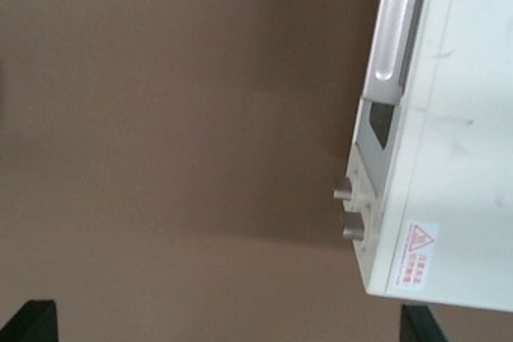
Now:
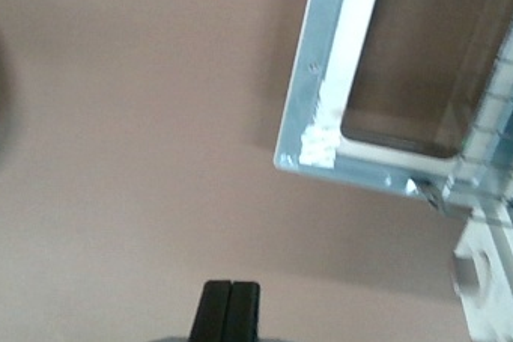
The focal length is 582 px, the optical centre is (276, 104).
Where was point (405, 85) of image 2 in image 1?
[291, 62]
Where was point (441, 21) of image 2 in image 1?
[310, 12]
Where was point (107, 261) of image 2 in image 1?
[66, 238]
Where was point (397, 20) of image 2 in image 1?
[279, 13]
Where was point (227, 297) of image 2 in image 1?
on the gripper
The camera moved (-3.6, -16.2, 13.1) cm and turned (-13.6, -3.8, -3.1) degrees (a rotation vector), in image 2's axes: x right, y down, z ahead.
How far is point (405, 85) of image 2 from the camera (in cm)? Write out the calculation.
In image 1: (291, 62)
Lens distortion: small
With the camera's turn undone = (291, 62) rotated by (13.6, 3.8, 3.1) degrees = (338, -80)
Shift in y = -80 − 85 = -165 px
Pixels from centre = -80 − 104 = -184 px
Depth = (focal length × move down − pixels from centre × move ahead) / shift = (582 × (-16.2) − (-184) × 13.1) / (-165) = (-9428.4 − (-2410.4)) / (-165) = -7018 / (-165) = 42.5 cm
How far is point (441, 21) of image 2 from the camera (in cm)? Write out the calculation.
In image 1: (310, 12)
Lens distortion: small
With the camera's turn undone = (310, 12) rotated by (13.6, 3.8, 3.1) degrees = (362, -136)
Shift in y = -136 − 21 = -157 px
Pixels from centre = -136 − 104 = -240 px
Depth = (focal length × move down − pixels from centre × move ahead) / shift = (582 × (-16.2) − (-240) × 13.1) / (-157) = (-9428.4 − (-3144)) / (-157) = -6284.4 / (-157) = 40.0 cm
